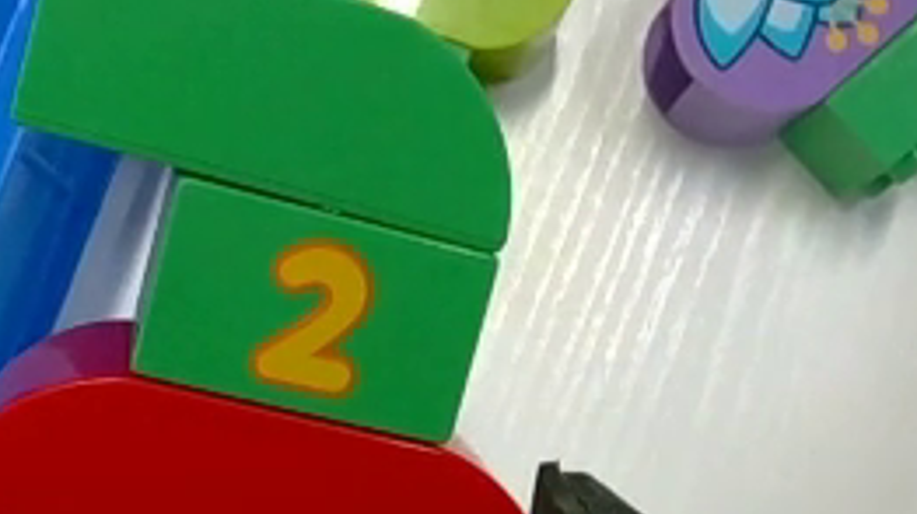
(1) Which lateral direction should the green brick near (246, 267) be displaced in so that it is horizontally centred in the frame, the camera remaining stationary?
Solution: Right
(2) Do you think the green brick near (246, 267) is too wide for the gripper fingers if they open to 3.3 centimeters? True or false?
Solution: False
